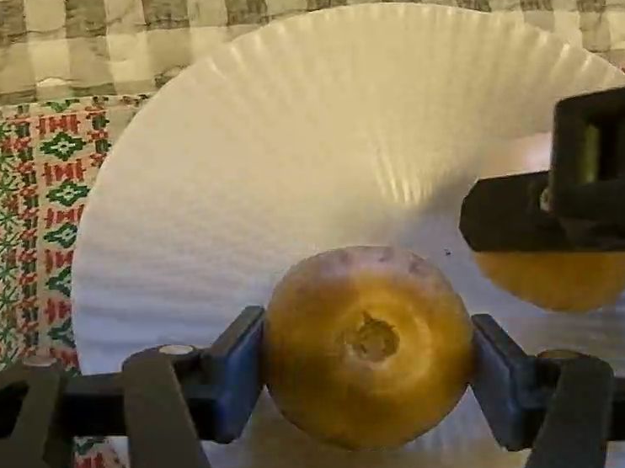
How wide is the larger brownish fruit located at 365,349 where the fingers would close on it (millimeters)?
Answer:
43 mm
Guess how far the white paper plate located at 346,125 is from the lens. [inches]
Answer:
8.1 in
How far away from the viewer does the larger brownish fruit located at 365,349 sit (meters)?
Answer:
0.120 m
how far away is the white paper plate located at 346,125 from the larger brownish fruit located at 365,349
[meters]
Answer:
0.099 m
